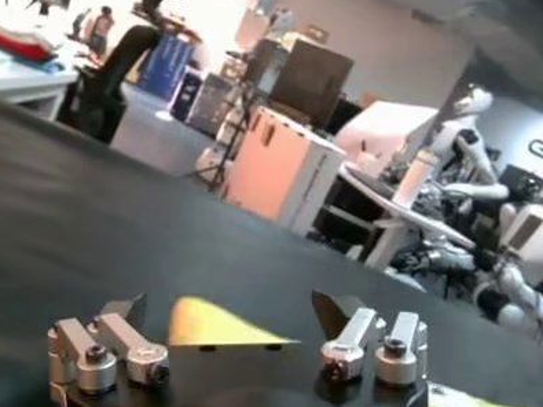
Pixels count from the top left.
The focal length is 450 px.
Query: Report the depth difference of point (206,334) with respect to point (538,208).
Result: -6.0 ft
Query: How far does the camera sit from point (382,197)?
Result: 5.0 ft
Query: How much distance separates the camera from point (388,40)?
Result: 23.2 ft
